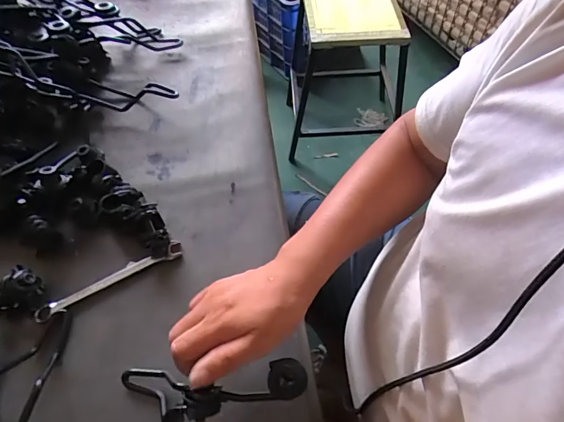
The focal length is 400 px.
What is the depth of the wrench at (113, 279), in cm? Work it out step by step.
Opposite edges: (34, 318), (181, 245)
True span parallel to the image plane ≈ 19.3 cm
Span in pixels = √((181 − 34)² + (318 − 245)²) = 164 px
Depth = focal length × true span / span in pixels = 400 × 19.3 / 164 = 47.1 cm
